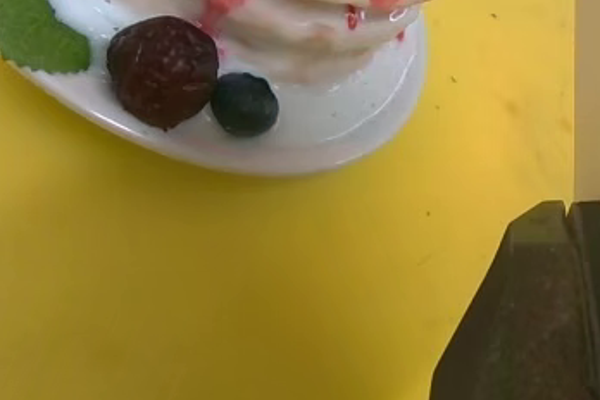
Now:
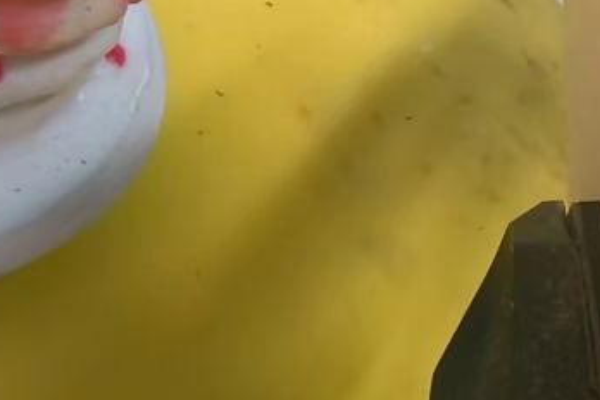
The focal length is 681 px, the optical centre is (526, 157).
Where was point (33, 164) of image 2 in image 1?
[344, 99]
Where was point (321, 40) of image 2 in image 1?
[528, 52]
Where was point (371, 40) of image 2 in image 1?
[565, 60]
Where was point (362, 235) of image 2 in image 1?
hidden
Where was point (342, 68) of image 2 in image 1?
[542, 78]
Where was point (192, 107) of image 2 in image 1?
[434, 85]
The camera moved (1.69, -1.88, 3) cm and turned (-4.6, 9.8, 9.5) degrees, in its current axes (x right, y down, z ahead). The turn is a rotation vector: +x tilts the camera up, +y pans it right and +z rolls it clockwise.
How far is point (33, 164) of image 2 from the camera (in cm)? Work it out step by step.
In image 1: (344, 99)
Lens distortion: too large to triangulate
Depth by eye ≈ 12.5 cm
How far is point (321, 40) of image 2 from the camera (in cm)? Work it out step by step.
In image 1: (528, 52)
Lens distortion: small
With the camera's turn undone = (528, 52) rotated by (4.6, -9.8, -9.5) degrees = (387, 4)
Disparity in x = 387 - 321 = 66 px
Pixels from centre = 387 - 526 = -139 px
Depth = (focal length × move right - pixels from centre × move ahead) / disparity = (681 × 1.69 - (-139) × 3) / 66 = (1150.89 - (-417)) / 66 = 1567.89 / 66 = 23.8 cm
